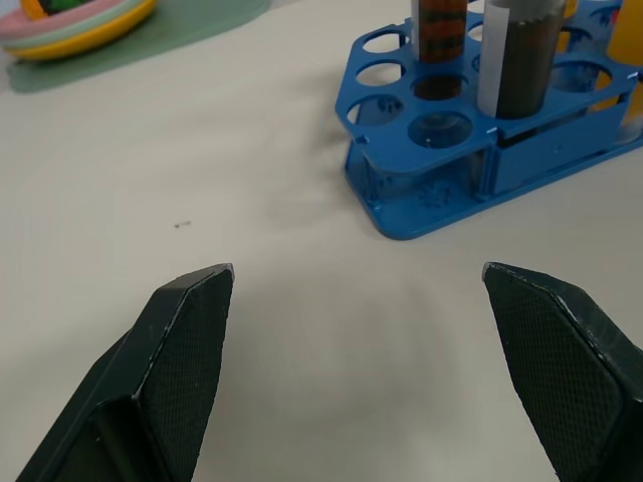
1. At what distance from the camera does the surface at (x=305, y=359) appear? Measure in mm. Answer in a sentence.
The image puts the surface at (x=305, y=359) at a depth of 160 millimetres.
2. I need the actual distance from the surface at (x=305, y=359) to the surface at (x=522, y=83), not the on-screen one. Measure in mm. Answer in a sentence.
The Euclidean distance from the surface at (x=305, y=359) to the surface at (x=522, y=83) measures 143 millimetres.
3. Which one's further back, the surface at (x=354, y=181) or the surface at (x=522, y=83)? Answer in a sentence.
Comparing how far the surface at (x=354, y=181) and the surface at (x=522, y=83) are from the camera, the farther is the surface at (x=354, y=181).
4. The surface at (x=445, y=67) vs the surface at (x=565, y=98): is the first one farther from the camera? True or false?
True.
5. Please tell me the depth of the surface at (x=427, y=218) as seen from the camera. Measure in mm. Answer in a sentence.
From the look of it, the surface at (x=427, y=218) is 196 millimetres from the camera.
6. distance camera the surface at (x=439, y=180)
Measure in mm. Answer in a sentence.
In camera coordinates, the surface at (x=439, y=180) has a depth of 209 millimetres.
